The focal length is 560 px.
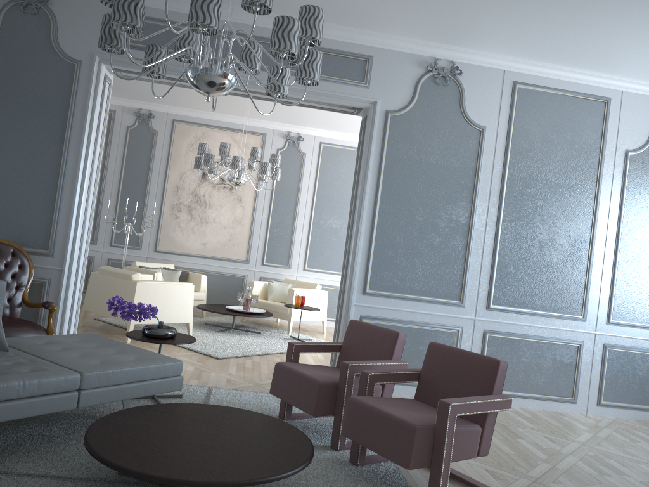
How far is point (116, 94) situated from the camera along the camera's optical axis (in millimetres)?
7425

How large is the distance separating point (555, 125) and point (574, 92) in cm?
31

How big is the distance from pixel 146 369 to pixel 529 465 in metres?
2.13

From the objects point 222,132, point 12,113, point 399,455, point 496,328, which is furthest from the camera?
point 222,132

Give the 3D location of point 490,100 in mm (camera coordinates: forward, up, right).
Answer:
(4485, 1062, 1328)

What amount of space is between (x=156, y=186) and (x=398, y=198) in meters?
4.41

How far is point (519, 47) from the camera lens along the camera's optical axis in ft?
13.9

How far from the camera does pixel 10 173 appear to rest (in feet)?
13.2

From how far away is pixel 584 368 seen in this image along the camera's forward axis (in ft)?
14.9

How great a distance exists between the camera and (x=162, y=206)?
7687mm

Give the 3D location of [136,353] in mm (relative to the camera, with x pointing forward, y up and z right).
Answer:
(2954, -630, -988)

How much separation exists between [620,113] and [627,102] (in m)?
0.11

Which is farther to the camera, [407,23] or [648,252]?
[648,252]

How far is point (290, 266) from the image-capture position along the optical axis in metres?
7.89

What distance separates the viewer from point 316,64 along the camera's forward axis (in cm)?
256

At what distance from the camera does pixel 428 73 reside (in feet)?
14.5

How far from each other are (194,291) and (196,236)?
0.91 meters

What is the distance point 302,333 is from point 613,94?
4.29 m

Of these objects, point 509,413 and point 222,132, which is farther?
point 222,132

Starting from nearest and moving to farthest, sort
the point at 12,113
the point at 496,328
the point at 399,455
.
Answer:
the point at 399,455 < the point at 12,113 < the point at 496,328

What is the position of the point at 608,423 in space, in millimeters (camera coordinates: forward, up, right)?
(4339, -1463, 2195)

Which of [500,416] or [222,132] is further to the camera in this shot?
[222,132]

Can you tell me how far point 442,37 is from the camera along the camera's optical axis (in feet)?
13.9
